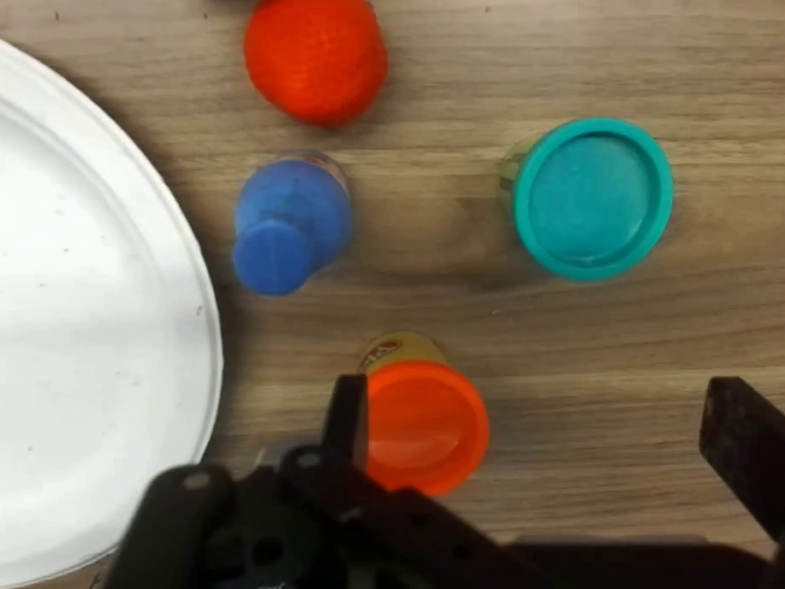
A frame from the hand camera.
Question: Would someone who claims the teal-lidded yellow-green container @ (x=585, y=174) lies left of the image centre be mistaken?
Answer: Yes.

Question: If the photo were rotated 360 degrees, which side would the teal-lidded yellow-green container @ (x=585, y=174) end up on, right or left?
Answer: Right.

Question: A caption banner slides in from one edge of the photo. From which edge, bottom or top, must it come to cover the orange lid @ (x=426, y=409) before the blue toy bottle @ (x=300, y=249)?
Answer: Bottom.

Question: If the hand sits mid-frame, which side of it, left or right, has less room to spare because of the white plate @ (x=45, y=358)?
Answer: Left.

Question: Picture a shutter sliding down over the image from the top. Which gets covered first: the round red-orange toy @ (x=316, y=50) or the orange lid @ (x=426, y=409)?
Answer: The round red-orange toy.

